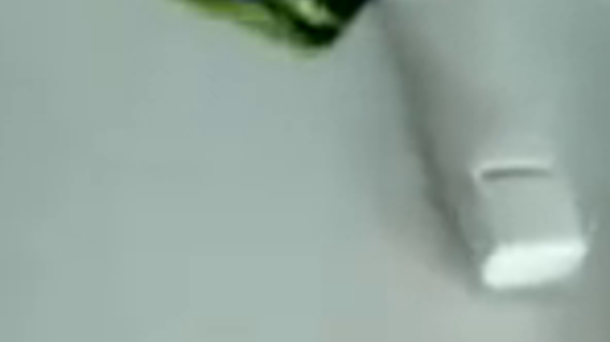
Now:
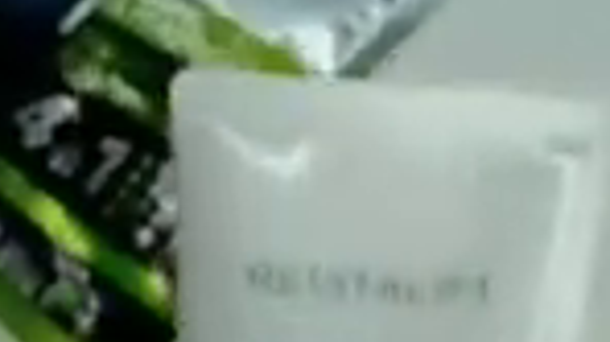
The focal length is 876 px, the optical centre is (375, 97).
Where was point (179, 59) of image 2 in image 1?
out of view
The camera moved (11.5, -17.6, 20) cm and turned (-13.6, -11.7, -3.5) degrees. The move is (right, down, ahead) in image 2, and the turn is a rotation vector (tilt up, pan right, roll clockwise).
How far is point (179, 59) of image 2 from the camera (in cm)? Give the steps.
In image 1: out of view, so can't triangulate
Depth ≈ 21.6 cm
